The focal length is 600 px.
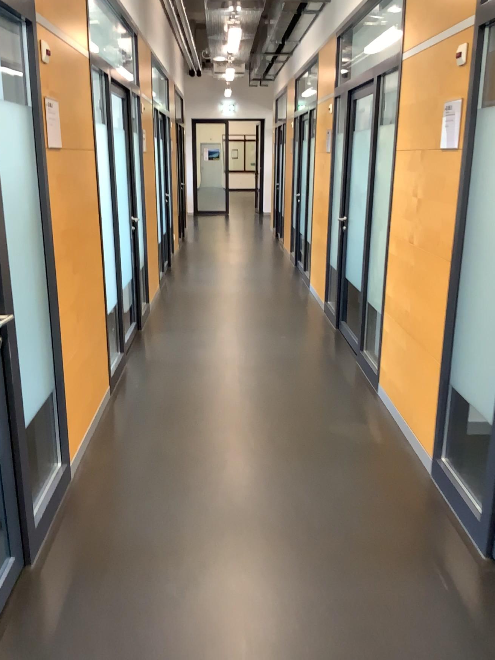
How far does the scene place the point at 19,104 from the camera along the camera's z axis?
92.3 inches

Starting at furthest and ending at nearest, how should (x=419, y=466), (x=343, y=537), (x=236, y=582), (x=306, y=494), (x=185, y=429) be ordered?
(x=185, y=429)
(x=419, y=466)
(x=306, y=494)
(x=343, y=537)
(x=236, y=582)

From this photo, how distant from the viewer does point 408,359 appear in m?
3.35

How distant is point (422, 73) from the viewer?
2982 mm

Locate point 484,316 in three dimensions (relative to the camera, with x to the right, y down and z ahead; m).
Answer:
(0.99, -0.06, 2.50)

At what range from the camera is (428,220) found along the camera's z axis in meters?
3.06

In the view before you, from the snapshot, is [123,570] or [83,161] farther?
[83,161]

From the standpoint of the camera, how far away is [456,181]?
8.71 feet

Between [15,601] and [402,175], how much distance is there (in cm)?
271

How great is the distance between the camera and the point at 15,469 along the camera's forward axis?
2.17 m

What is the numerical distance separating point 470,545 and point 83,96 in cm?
287

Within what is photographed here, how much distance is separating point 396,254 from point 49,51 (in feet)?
6.82

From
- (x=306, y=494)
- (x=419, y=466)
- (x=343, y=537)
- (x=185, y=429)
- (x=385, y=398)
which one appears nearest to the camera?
(x=343, y=537)

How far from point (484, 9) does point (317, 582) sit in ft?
7.69

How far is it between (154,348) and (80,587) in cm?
287

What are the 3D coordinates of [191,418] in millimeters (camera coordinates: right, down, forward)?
(-345, 540, 3660)

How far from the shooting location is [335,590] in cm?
224

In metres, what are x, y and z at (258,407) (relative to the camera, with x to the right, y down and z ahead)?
(0.07, 0.49, 3.82)

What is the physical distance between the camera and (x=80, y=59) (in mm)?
3093

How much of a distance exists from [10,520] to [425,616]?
60.7 inches

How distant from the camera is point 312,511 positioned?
8.95 feet

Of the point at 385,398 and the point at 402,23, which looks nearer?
the point at 402,23

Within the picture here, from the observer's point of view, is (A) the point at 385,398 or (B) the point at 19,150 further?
(A) the point at 385,398
